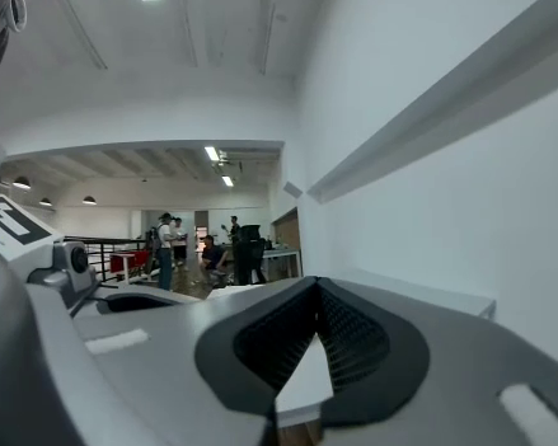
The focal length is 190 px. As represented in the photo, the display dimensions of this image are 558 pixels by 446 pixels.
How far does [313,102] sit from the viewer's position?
1526mm

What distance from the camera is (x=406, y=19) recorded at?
0.363 metres

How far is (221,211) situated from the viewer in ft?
18.865

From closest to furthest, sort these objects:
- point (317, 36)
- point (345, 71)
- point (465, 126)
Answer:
1. point (465, 126)
2. point (345, 71)
3. point (317, 36)

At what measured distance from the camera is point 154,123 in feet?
6.500

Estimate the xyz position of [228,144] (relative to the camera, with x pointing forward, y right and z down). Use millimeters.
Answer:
(2207, -645, -926)

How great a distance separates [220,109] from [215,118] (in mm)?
136

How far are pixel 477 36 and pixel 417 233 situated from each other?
0.809 m

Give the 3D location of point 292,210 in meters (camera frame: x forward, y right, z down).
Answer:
(3.323, 0.236, -0.216)

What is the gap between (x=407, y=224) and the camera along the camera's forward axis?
81.3cm

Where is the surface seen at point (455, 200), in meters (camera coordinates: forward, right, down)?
(0.521, 0.649, -0.057)

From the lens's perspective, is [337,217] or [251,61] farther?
[251,61]

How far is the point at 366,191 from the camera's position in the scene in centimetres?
114.4

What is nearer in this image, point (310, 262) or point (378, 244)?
point (378, 244)

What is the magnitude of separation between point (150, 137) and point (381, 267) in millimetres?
2637

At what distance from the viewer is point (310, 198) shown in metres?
2.064

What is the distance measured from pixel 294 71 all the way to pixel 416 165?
2.315m

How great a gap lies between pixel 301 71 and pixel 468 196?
7.282ft

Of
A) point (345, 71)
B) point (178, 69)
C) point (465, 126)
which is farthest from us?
point (178, 69)

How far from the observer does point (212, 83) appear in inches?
81.09

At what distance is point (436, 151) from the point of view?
0.564 metres

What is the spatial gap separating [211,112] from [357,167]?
6.179 feet

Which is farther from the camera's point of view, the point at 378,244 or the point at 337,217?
the point at 337,217
